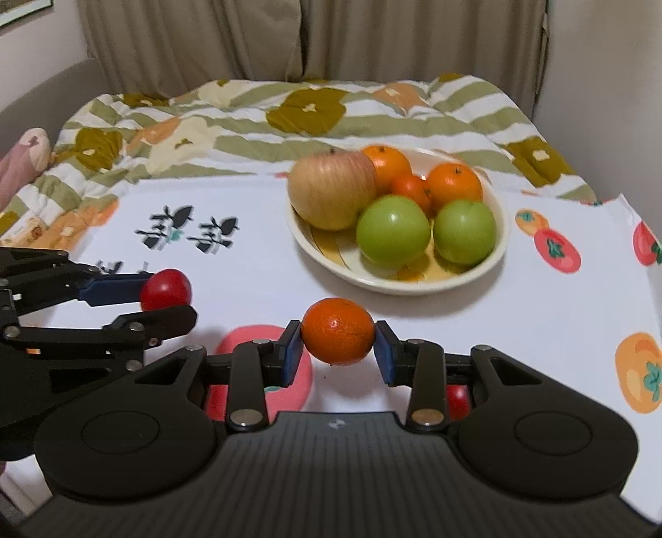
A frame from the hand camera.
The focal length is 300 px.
the mandarin located at (337,331) depth value:
4.9 inches
nearer item, the spot at pixel (566,186) vs the spot at pixel (303,137):
the spot at pixel (566,186)
closest between the spot at pixel (211,247) and the spot at pixel (462,474):
the spot at pixel (462,474)
nearer of the spot at pixel (334,292) and the spot at pixel (188,90):
the spot at pixel (334,292)
sensor-to-spot at pixel (509,300) distance:
8.7 inches
the mandarin located at (337,331) / the spot at pixel (509,300) distance:
6.7 inches
the spot at pixel (566,186) ↔ the spot at pixel (462,474) distance:
29.7 inches
straight-line distance the spot at pixel (334,292) to the spot at pixel (188,90):
57.6 inches
